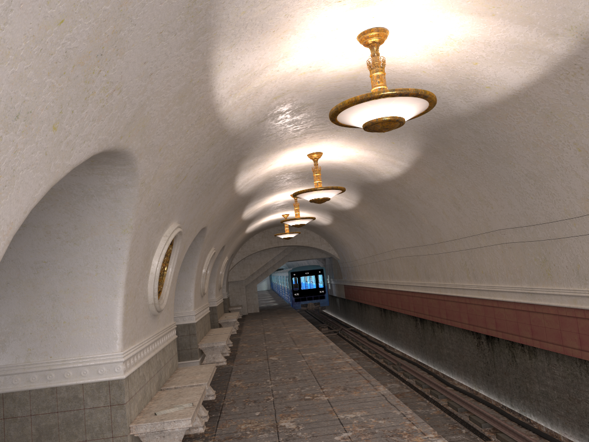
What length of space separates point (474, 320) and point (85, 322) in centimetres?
760

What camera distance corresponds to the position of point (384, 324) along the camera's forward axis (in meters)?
17.8

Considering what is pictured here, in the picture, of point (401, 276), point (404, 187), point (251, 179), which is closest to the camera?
point (251, 179)

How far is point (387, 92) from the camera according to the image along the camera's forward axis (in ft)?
14.2

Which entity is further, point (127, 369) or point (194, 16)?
point (127, 369)

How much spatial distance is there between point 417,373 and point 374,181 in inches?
186

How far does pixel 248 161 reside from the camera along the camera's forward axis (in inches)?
322

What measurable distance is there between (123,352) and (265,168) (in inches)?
206

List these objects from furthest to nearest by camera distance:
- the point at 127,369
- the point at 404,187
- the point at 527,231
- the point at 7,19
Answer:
the point at 404,187, the point at 527,231, the point at 127,369, the point at 7,19

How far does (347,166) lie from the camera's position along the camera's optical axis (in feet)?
35.2

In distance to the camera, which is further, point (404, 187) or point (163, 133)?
point (404, 187)

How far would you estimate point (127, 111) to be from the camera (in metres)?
3.39

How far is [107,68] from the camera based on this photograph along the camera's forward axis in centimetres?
280

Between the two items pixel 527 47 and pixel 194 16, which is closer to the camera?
pixel 194 16

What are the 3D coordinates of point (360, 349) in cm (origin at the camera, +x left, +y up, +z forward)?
(-231, -447, 1772)

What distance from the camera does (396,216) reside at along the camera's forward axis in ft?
41.5

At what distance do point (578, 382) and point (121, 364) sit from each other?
606cm

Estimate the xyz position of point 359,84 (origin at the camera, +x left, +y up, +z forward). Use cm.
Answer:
(-80, 166, 622)

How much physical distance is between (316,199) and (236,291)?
16465mm

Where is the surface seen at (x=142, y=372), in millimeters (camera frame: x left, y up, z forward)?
(1725, -1719, 5785)

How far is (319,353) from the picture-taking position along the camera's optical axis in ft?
37.0

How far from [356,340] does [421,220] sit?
9110mm

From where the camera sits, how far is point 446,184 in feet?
29.4
